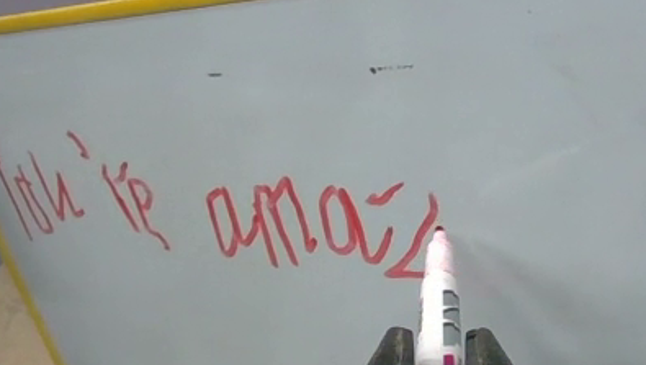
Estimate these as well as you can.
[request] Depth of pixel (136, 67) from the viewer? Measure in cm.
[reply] It's 27.7 centimetres away.
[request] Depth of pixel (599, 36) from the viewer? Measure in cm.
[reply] It's 17.7 centimetres away.
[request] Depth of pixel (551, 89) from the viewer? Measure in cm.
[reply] It's 18.9 centimetres away.
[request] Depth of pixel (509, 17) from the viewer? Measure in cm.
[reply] It's 18.9 centimetres away.
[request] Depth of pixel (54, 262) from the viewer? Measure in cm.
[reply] It's 35.7 centimetres away.
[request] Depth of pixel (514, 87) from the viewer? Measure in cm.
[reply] It's 19.6 centimetres away.
